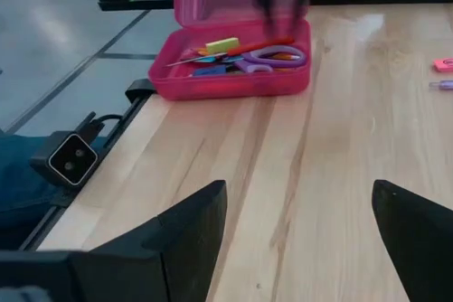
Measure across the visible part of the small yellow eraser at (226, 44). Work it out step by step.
True size ≈ 4.9 cm
Endpoints: (207, 49), (239, 42)
Apparent size = √((239 − 207)² + (49 − 42)²) = 33 px
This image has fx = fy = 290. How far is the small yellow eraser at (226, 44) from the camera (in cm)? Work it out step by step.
Distance from the camera = focal length × true size / apparent size = 290 × 4.9 / 33 = 43.1 cm
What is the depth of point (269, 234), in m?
0.257
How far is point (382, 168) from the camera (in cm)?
28.9
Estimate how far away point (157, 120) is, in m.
0.381
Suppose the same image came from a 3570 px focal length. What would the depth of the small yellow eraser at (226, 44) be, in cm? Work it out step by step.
Distance from the camera = focal length × true size / apparent size = 3570 × 4.9 / 33 = 530.1 cm
